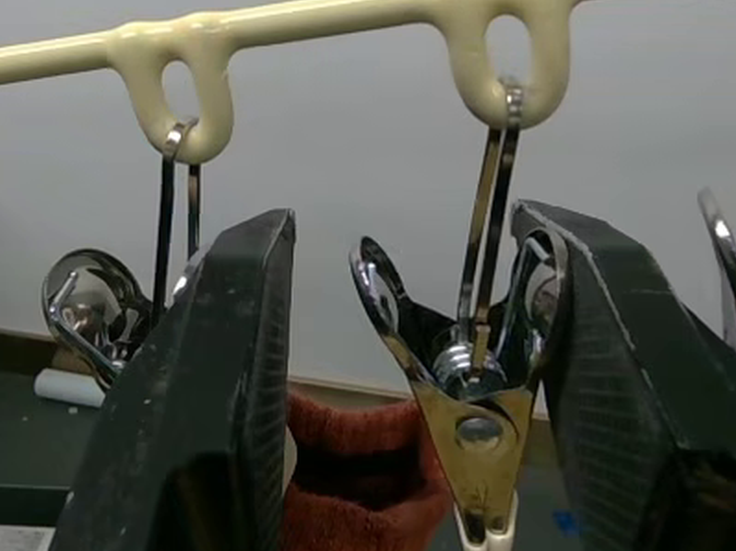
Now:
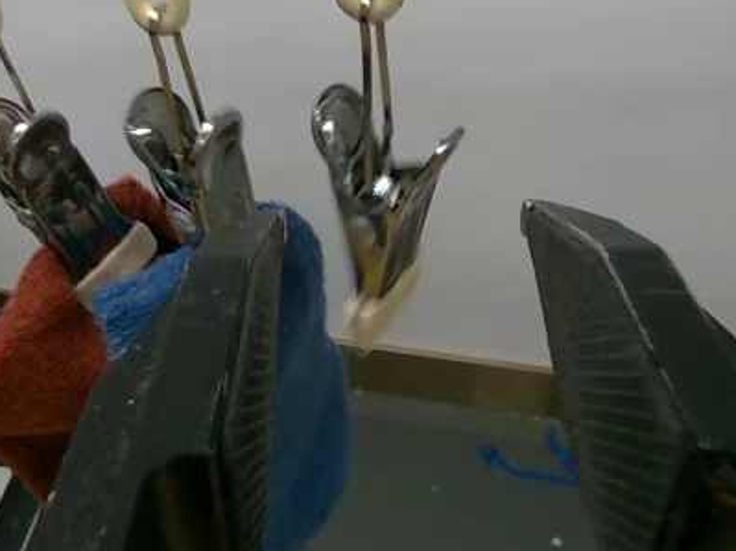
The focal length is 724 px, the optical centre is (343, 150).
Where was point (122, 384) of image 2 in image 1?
on the gripper
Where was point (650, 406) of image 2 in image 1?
on the gripper
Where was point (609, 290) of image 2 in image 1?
on the gripper
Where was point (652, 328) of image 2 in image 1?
on the gripper
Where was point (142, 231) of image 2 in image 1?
hidden
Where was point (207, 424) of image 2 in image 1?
on the gripper
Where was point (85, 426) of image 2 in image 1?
on the gripper
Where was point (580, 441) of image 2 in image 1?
on the gripper
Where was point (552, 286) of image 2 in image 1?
on the gripper
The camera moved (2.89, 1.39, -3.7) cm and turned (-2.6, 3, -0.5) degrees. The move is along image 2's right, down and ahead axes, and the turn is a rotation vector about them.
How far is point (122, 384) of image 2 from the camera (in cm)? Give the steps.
In image 1: it moves with the camera, so can't triangulate
Depth ≈ 6.8 cm
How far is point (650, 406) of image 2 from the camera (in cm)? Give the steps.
In image 1: it moves with the camera, so can't triangulate
Depth ≈ 6.6 cm
